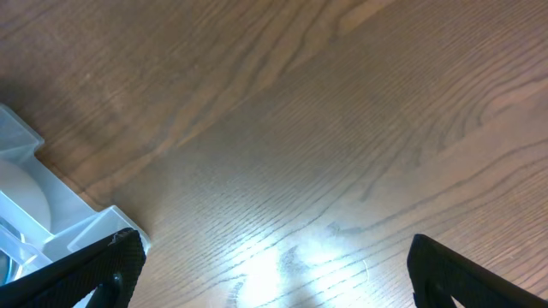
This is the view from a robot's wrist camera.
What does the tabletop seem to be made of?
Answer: Wood, or a wood-look surface
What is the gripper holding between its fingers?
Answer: The gripper doesn't appear to be holding anything.
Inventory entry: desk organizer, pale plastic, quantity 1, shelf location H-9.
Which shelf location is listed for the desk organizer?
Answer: The desk organizer's shelf location is listed as H-9.
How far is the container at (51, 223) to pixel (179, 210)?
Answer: I'd say 14.5 centimetres.
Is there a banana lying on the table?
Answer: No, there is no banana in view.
